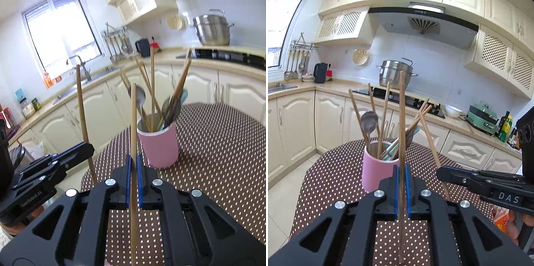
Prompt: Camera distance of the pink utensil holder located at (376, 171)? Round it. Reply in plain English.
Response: The estimated depth of the pink utensil holder located at (376, 171) from the camera is 9 in.

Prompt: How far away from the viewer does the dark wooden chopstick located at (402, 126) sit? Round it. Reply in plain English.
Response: The picture puts the dark wooden chopstick located at (402, 126) at a depth of 5 in.

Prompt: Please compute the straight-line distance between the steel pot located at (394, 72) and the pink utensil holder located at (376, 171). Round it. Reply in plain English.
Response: A straight line from the steel pot located at (394, 72) to the pink utensil holder located at (376, 171) would be 36 in long.

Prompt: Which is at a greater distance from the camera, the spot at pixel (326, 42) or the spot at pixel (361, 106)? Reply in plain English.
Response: Seen from the camera, of the spot at pixel (326, 42) and the spot at pixel (361, 106) the further one is the spot at pixel (326, 42).

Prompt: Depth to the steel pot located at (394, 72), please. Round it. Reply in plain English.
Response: The camera sees the steel pot located at (394, 72) at a depth of 37 in.

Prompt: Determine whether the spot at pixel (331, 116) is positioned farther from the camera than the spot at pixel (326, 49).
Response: no

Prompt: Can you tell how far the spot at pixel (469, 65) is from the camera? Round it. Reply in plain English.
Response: The depth at the spot at pixel (469, 65) is 37 in.

